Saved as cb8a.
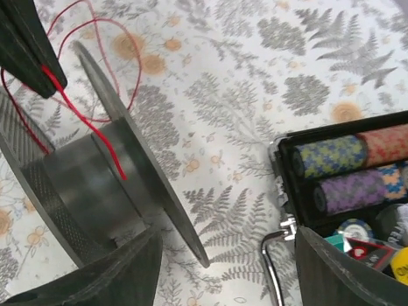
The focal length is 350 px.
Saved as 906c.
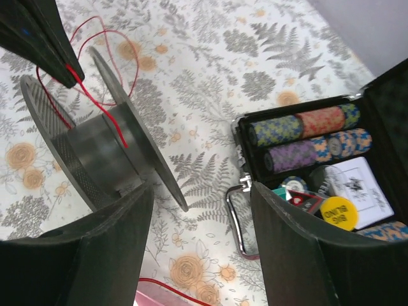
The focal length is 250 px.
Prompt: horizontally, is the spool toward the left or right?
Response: left

